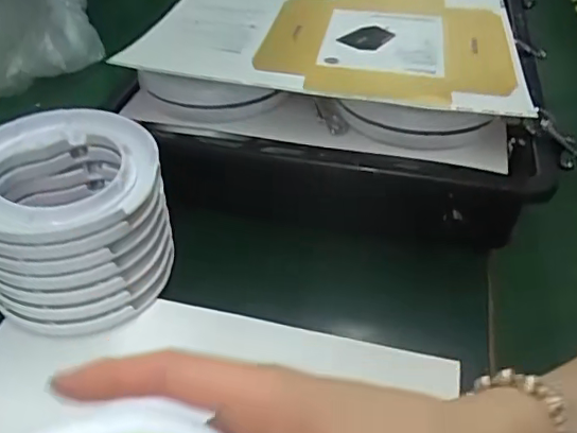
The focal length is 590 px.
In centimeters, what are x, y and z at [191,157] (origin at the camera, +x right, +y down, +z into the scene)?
(-7.6, -4.6, 45.9)

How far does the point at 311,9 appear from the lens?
21.13 inches

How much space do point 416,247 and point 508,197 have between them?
0.296 ft

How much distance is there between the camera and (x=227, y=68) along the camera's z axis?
0.50 metres

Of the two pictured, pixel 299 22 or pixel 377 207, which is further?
pixel 299 22

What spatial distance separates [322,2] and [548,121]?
0.726 ft

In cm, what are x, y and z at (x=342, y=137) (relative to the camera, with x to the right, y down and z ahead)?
(4.1, -6.1, 46.3)

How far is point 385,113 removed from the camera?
42.8 centimetres

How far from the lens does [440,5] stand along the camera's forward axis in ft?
2.37

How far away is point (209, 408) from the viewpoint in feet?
0.66

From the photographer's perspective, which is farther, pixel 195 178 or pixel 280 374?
pixel 195 178

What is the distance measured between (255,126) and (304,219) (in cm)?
8.8

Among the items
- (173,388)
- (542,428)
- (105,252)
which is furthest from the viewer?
(105,252)

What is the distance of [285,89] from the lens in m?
0.45

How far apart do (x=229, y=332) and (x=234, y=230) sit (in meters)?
0.12

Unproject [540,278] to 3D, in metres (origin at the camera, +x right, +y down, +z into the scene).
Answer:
(0.607, 0.150, 1.474)

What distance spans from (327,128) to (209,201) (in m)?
0.12

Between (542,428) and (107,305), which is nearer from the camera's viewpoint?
(542,428)

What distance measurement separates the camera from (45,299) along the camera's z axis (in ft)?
1.23

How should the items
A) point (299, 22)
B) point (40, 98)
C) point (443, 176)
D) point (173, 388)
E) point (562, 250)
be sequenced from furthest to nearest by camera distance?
point (562, 250)
point (40, 98)
point (299, 22)
point (443, 176)
point (173, 388)

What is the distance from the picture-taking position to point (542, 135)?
0.46 m

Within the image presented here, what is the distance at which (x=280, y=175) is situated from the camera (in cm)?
45.5

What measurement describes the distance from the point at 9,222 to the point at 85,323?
0.278 ft
